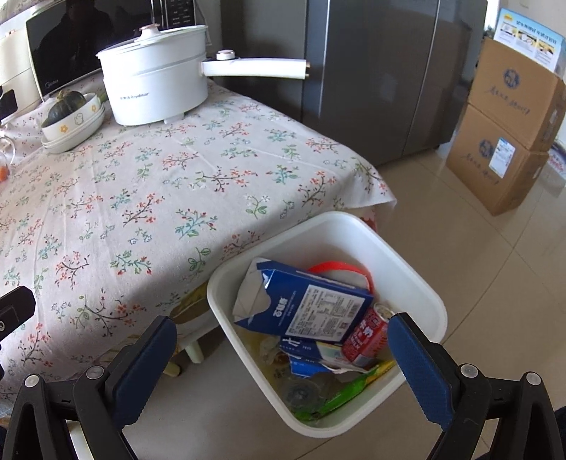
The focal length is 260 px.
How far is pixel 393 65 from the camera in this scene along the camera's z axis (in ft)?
1.666

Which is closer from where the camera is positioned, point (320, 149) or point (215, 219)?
point (215, 219)

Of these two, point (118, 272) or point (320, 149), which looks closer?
point (118, 272)

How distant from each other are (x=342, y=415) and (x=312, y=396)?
0.069m

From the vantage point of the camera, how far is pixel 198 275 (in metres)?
0.254

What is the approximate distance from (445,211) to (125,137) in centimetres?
87.9

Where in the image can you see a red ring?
(339, 267)

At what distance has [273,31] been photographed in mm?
509

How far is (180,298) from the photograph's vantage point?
0.263m

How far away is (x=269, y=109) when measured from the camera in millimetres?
452

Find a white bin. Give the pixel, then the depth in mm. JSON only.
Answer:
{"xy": [421, 287], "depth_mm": 276}

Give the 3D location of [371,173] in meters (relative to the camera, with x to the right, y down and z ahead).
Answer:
(0.125, -0.092, 0.358)

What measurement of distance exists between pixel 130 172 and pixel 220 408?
0.435m

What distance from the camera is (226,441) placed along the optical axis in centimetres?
37.4

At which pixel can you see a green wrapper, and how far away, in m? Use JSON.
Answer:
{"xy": [346, 393], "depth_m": 0.278}

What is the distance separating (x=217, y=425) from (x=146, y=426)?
0.476 feet

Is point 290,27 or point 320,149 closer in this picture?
point 320,149

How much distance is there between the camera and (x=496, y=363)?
0.416 meters

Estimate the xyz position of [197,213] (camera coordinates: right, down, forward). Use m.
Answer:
(-0.093, -0.026, 0.270)

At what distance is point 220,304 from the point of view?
271mm

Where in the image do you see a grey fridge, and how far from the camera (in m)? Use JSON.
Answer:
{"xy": [382, 71], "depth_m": 0.508}
